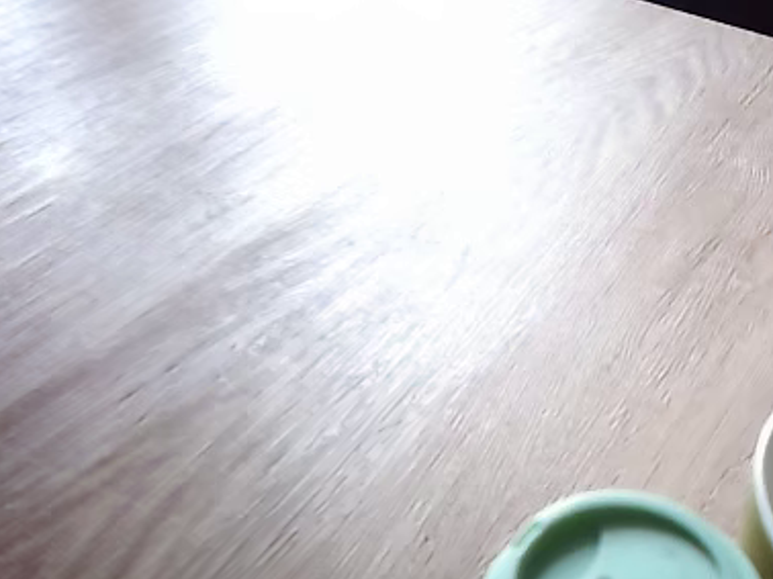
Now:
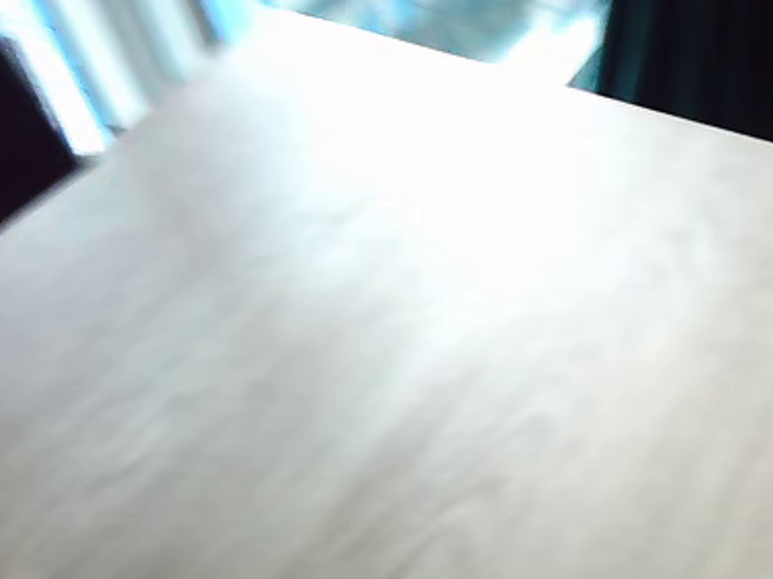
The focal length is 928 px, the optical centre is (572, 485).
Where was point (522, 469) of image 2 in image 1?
[466, 234]
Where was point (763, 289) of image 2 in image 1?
[727, 126]
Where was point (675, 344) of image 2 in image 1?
[636, 157]
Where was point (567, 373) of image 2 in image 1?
[521, 167]
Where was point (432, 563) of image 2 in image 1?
[358, 298]
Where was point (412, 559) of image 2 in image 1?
[335, 293]
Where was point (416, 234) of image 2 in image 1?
[371, 52]
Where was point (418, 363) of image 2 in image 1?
[361, 144]
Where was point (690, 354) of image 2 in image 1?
[650, 166]
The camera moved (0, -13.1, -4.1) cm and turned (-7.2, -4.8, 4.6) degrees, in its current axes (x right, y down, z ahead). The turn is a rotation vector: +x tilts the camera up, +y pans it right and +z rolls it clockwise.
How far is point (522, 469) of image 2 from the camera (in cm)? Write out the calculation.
Match in image 1: (466, 234)
Lens distortion: small
With the camera's turn undone = (466, 234) rotated by (7.2, 4.8, -4.6) degrees = (516, 113)
Disparity in y = 113 - 469 = -356 px
Pixels from centre = 113 - 485 = -372 px
Depth = (focal length * move down - pixels from centre * move ahead) / disparity = (928 * (-13.1) - (-372) * (-4.1)) / (-356) = (-12156.8 - 1525.2) / (-356) = -13682 / (-356) = 38.4 cm
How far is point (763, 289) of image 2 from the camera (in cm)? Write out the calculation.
Match in image 1: (727, 126)
Lens distortion: small
With the camera's turn undone = (727, 126) rotated by (7.2, 4.8, -4.6) degrees = (784, -39)
Disparity in y = -39 - 289 = -328 px
Pixels from centre = -39 - 485 = -524 px
Depth = (focal length * move down - pixels from centre * move ahead) / disparity = (928 * (-13.1) - (-524) * (-4.1)) / (-328) = (-12156.8 - 2148.4) / (-328) = -14305.2 / (-328) = 43.6 cm
